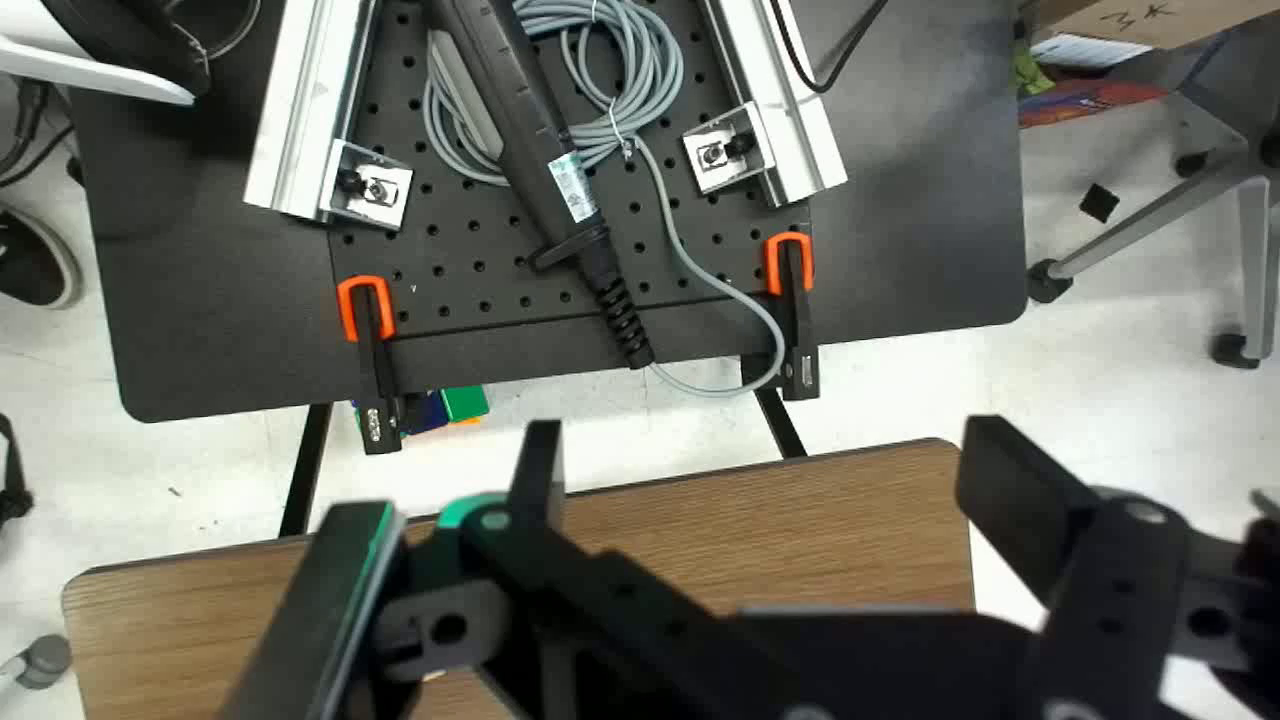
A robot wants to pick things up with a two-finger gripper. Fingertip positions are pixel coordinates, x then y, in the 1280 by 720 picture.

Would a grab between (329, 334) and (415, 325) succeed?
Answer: Yes

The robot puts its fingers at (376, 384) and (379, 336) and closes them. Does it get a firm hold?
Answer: No

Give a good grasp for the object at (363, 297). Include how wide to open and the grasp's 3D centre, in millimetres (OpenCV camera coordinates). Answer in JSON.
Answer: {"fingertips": [[351, 366], [406, 358]], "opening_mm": 36, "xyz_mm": [-172, 0, 478]}

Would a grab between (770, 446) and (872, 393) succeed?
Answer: No

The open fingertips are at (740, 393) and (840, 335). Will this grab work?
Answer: Yes

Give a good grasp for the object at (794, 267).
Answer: [[750, 345], [807, 230]]

